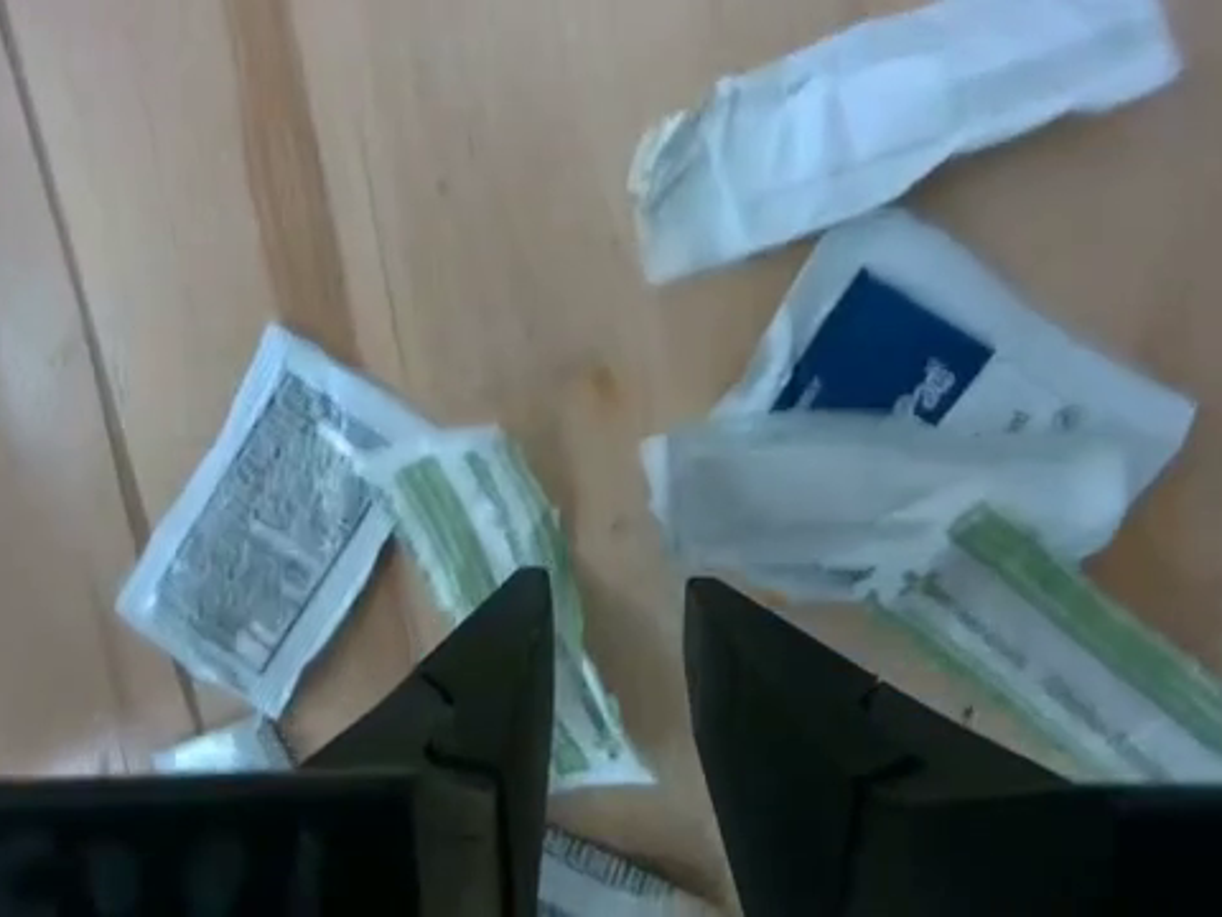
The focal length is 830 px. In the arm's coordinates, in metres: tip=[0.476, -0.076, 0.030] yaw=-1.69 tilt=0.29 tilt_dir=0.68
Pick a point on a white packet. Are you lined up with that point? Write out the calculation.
White packet: pixel (250, 574)
Spot straight below the gripper: (633, 592)
Error right in the image: about -0.060 m
Error up in the image: about 0.001 m
Image right, in the arm's axes = (cos(yaw), sin(yaw)) = (cos(-1.69), sin(-1.69)) = (-0.119, -0.993)
Image up, in the arm's axes = (-sin(yaw), cos(yaw)) = (0.993, -0.119)
Move = error right * image right + error up * image up = -0.060 * (-0.119, -0.993) + 0.001 * (0.993, -0.119) = (0.008, 0.059) m
New position = tip + move = (0.476, -0.076) + (0.008, 0.059) = (0.484, -0.017) m
Length of the move = sqrt(0.008^2 + 0.059^2) = 0.060 m
Lined up (within 0.02 m)? 0.060 >= 0.02, so no
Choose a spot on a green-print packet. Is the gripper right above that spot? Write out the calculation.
Green-print packet: pixel (1111, 691)
Spot straight below the gripper: (633, 592)
Error right in the image: about 0.063 m
Error up in the image: about -0.010 m
Image right, in the arm's axes = (cos(yaw), sin(yaw)) = (cos(-1.69), sin(-1.69)) = (-0.119, -0.993)
Image up, in the arm's axes = (-sin(yaw), cos(yaw)) = (0.993, -0.119)
Move = error right * image right + error up * image up = 0.063 * (-0.119, -0.993) + (-0.010) * (0.993, -0.119) = (-0.017, -0.061) m
New position = tip + move = (0.476, -0.076) + (-0.017, -0.061) = (0.459, -0.137) m
Length of the move = sqrt((-0.017)^2 + (-0.061)^2) = 0.063 m
Lined up (within 0.02 m)? 0.063 >= 0.02, so no
